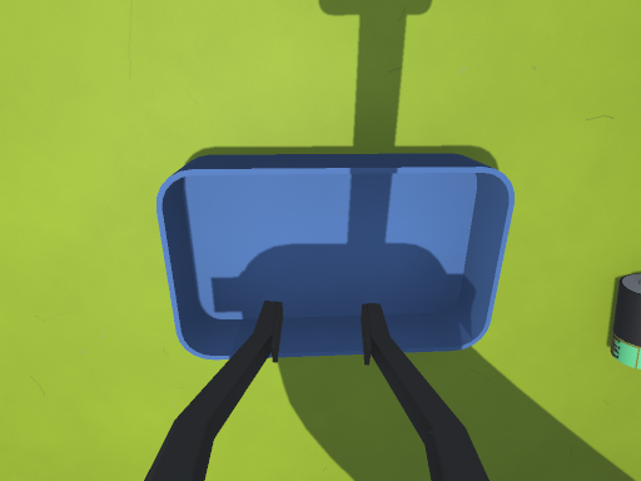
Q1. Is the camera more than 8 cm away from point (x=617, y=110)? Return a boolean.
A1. True

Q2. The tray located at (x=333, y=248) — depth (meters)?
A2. 0.206 m

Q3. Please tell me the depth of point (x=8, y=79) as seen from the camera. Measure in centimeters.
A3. 16.9 cm

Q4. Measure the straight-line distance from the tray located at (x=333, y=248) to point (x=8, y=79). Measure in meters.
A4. 0.167 m

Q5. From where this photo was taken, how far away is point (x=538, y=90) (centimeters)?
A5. 18.5 cm

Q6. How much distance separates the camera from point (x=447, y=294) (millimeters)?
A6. 222 mm

